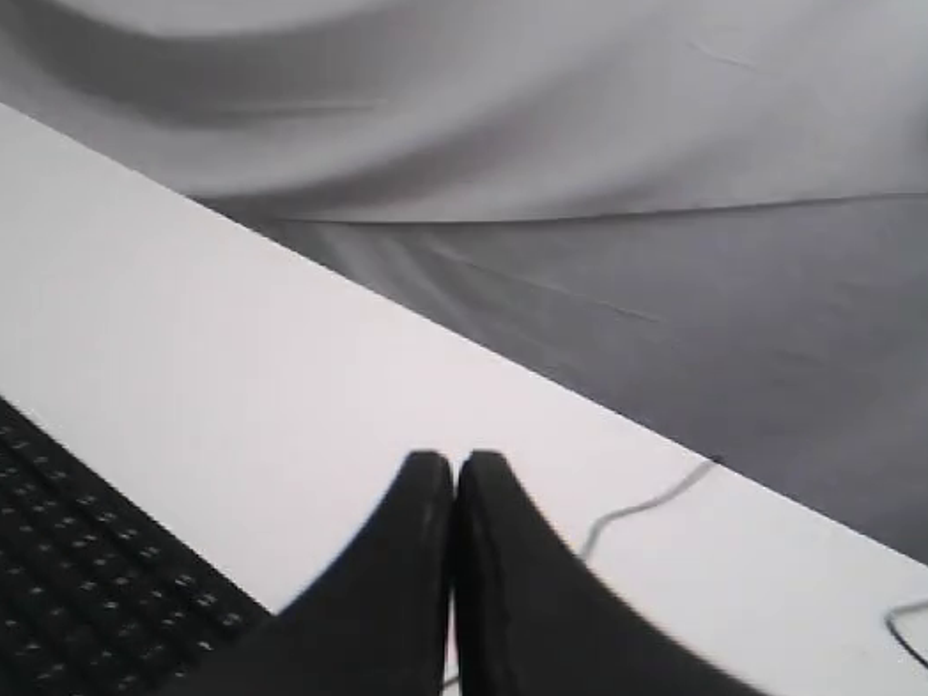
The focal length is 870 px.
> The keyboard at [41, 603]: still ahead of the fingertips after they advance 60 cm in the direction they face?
No.
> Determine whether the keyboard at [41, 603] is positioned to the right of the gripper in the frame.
No.
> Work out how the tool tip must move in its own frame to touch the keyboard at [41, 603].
19.9 cm left, 21.5 cm down and 26.3 cm forward.
